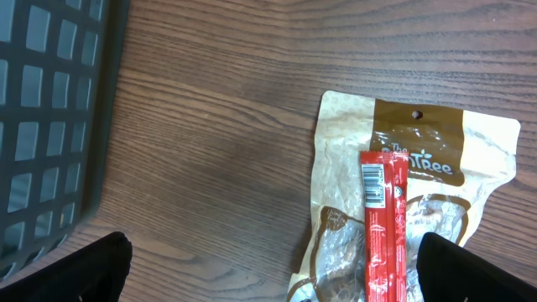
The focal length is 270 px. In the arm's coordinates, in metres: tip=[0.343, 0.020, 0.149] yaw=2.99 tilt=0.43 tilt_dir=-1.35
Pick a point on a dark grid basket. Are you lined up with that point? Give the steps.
Dark grid basket: pixel (60, 33)
Going straight down, the gripper lands at: (296, 179)
Offset right in the picture: about -0.157 m
Offset up in the picture: about 0.109 m
Picture right, in the arm's axes = (cos(yaw), sin(yaw)) = (cos(2.99), sin(2.99)) = (-0.989, 0.151)
Picture up, in the arm's axes = (-sin(yaw), cos(yaw)) = (-0.151, -0.989)
Move = offset right * picture right + offset up * picture up = -0.157 * (-0.989, 0.151) + 0.109 * (-0.151, -0.989) = (0.139, -0.132) m
Target = tip + move = (0.343, 0.020) + (0.139, -0.132) = (0.482, -0.112) m
Distance to move = sqrt(0.139^2 + (-0.132)^2) = 0.192 m
Lined up (within 0.02 m)? 0.192 >= 0.02, so no
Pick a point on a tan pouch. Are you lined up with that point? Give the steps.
Tan pouch: pixel (459, 142)
Going straight down, the gripper lands at: (296, 179)
Offset right in the picture: about 0.128 m
Offset up in the picture: about 0.036 m
Picture right, in the arm's axes = (cos(yaw), sin(yaw)) = (cos(2.99), sin(2.99)) = (-0.989, 0.151)
Picture up, in the arm's axes = (-sin(yaw), cos(yaw)) = (-0.151, -0.989)
Move = offset right * picture right + offset up * picture up = 0.128 * (-0.989, 0.151) + 0.036 * (-0.151, -0.989) = (-0.132, -0.016) m
Target = tip + move = (0.343, 0.020) + (-0.132, -0.016) = (0.211, 0.004) m
Distance to move = sqrt((-0.132)^2 + (-0.016)^2) = 0.133 m
Lined up (within 0.02 m)? 0.133 >= 0.02, so no
